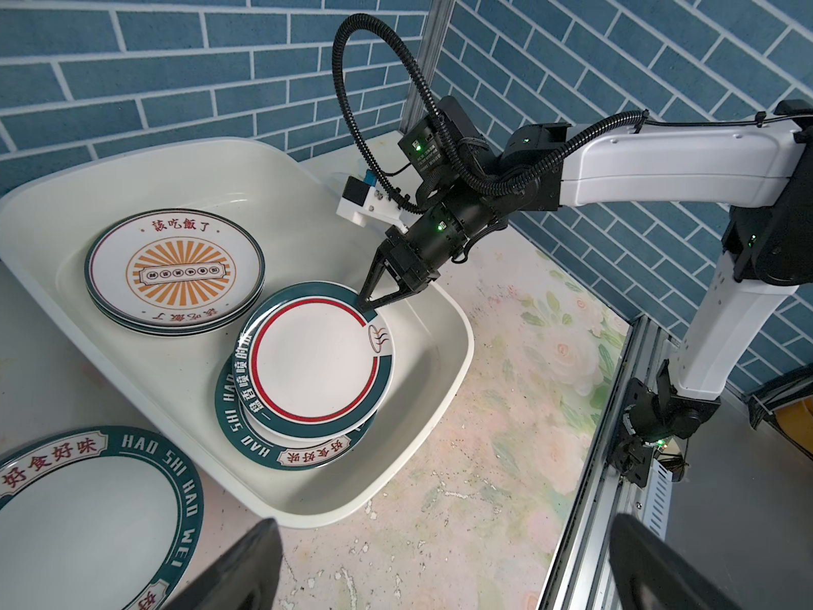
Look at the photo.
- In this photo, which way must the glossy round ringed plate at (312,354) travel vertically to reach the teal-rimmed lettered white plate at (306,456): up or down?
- down
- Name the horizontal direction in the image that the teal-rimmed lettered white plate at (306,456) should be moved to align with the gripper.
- right
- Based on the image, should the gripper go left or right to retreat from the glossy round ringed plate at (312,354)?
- right
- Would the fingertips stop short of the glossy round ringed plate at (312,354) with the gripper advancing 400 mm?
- nope
